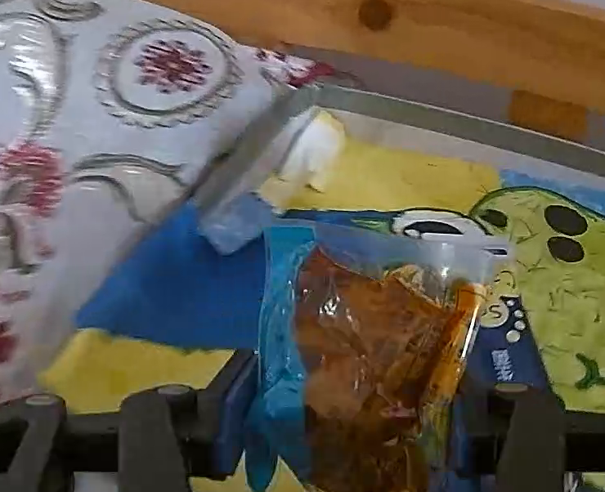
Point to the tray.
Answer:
[580,154]

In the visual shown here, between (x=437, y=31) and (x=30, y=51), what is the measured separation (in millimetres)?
216

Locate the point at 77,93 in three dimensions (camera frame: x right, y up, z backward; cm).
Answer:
(-10.5, 6.9, -26.0)

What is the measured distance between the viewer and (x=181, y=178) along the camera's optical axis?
26.7cm

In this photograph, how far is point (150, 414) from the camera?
9.4 cm

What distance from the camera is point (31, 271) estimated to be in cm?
22.4

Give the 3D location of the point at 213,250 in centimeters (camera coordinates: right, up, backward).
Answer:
(-3.8, -0.2, -25.9)

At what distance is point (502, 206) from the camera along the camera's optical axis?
31.5cm

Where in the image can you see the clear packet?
(370, 369)

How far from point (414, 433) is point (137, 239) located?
16.3 centimetres

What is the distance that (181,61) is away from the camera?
290 mm

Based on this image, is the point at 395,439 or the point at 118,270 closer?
the point at 395,439

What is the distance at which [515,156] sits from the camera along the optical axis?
328mm

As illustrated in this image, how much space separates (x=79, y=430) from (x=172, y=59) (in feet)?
0.762

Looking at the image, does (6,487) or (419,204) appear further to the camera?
(419,204)

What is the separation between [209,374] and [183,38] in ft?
0.579

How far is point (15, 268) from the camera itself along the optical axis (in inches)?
8.77

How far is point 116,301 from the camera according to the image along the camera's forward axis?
214 mm

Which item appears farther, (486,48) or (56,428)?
(486,48)
